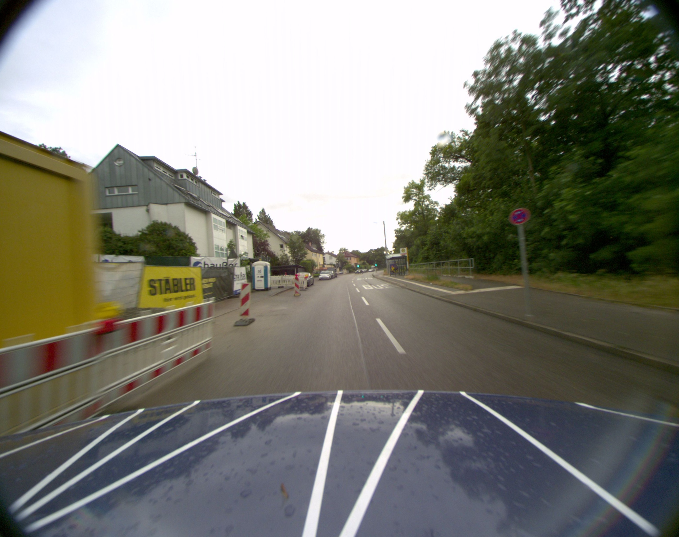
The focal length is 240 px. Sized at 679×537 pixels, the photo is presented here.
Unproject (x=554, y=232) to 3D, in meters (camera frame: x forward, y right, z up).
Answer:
(11.00, 9.86, 1.79)

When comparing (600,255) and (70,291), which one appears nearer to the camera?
(70,291)

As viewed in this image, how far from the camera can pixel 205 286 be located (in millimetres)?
11639

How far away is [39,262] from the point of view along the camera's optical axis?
2.37 meters

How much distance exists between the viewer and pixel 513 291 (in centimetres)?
1073

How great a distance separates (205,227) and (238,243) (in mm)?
6566

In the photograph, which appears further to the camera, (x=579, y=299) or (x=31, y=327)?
(x=579, y=299)

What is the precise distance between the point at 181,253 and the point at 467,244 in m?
23.5

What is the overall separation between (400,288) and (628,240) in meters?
11.4

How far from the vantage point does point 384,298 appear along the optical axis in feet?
42.4

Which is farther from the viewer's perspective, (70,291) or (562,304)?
(562,304)

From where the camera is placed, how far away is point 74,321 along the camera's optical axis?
2599 mm

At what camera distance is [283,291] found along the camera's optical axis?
1807 cm

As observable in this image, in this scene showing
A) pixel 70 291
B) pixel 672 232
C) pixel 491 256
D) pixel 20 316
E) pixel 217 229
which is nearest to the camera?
pixel 20 316

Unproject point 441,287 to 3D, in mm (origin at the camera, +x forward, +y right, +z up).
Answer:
(15008, 6328, -1018)

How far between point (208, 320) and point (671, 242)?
44.9 feet

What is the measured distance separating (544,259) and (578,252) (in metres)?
1.40

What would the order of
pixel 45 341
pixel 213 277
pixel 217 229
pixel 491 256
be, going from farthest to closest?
pixel 217 229 → pixel 491 256 → pixel 213 277 → pixel 45 341

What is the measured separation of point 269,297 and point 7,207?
13.5m

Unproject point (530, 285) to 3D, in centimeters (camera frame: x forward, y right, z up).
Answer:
(1116, 888, -66)

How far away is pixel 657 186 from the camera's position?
8.61 meters

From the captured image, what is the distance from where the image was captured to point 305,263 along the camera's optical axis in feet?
143

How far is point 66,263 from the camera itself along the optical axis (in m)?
2.58
